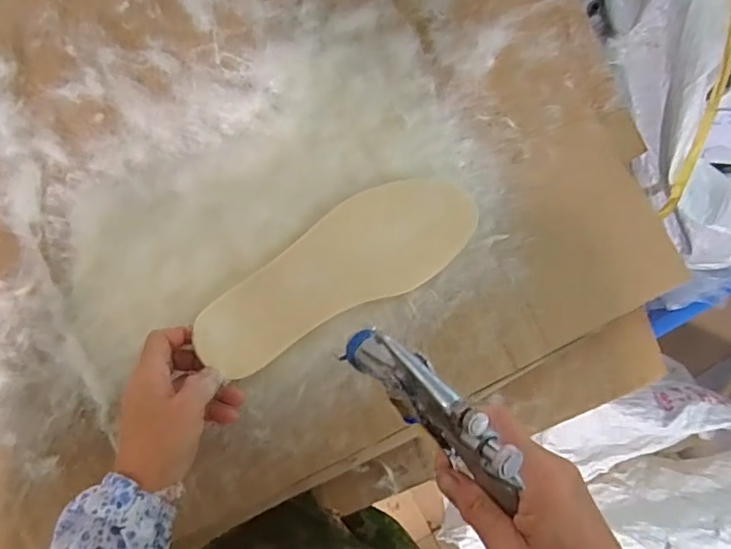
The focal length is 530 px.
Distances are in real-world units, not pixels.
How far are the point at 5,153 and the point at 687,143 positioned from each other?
0.680 meters

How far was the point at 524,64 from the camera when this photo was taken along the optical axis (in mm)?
544

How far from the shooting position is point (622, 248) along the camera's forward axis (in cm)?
51.8

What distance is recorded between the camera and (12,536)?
0.405 metres

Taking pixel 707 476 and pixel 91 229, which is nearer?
pixel 91 229

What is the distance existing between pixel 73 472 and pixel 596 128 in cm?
57.8

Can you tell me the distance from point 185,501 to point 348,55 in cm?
41.6

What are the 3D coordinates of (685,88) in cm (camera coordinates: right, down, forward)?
(34.8, -20.3, 60.6)

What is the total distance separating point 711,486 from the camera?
1.045 m

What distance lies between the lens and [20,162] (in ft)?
1.316

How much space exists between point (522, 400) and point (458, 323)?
9.6 cm

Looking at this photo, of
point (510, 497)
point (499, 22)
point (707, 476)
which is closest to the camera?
point (510, 497)

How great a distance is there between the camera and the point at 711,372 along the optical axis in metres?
1.382

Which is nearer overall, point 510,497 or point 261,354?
point 510,497

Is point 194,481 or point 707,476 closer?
point 194,481

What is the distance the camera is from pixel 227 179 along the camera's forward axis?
0.451 meters

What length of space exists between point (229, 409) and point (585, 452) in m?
0.762

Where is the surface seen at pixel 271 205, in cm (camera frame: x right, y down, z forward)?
(-8.2, -5.9, 45.4)

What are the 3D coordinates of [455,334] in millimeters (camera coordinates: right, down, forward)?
(78, 53, 475)

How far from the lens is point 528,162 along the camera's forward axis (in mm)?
525

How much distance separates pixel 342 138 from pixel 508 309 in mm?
219

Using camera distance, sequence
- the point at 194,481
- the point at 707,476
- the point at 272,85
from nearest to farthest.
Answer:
1. the point at 194,481
2. the point at 272,85
3. the point at 707,476

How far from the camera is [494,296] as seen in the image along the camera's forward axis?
1.618 feet
